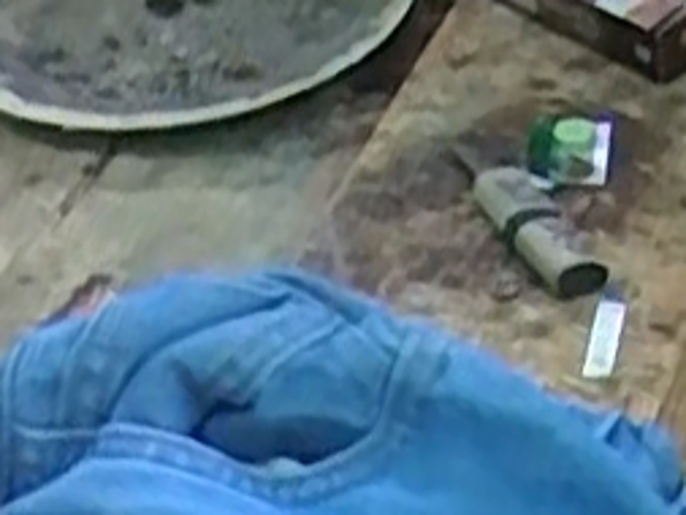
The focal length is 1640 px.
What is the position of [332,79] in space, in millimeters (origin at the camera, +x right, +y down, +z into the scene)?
(-3, -62, 584)

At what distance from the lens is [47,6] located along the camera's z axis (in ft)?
2.132

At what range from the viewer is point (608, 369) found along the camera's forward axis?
44.1cm

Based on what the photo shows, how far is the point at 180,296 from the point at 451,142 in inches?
5.79

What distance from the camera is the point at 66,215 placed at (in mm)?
550

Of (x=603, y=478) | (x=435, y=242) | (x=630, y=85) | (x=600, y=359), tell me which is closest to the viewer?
(x=603, y=478)

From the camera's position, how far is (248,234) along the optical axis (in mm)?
539

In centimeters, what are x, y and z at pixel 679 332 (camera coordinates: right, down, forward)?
(9.3, 2.1, 45.1)

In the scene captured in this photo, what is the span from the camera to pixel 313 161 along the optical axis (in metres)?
0.576

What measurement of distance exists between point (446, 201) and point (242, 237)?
0.072m

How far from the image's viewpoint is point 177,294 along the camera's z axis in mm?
414

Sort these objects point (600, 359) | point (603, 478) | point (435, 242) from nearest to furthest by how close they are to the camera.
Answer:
point (603, 478) → point (600, 359) → point (435, 242)

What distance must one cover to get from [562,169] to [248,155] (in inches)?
4.61

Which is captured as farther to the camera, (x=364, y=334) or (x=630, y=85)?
(x=630, y=85)

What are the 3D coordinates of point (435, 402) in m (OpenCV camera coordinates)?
(0.022, 0.034, 0.388)

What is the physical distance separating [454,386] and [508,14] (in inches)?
9.68

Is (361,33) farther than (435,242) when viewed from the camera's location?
Yes

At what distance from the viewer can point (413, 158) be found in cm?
53.2

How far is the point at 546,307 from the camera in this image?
18.34 inches

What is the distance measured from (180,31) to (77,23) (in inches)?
1.70

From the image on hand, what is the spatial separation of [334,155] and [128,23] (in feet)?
0.378

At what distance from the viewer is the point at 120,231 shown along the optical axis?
0.540m
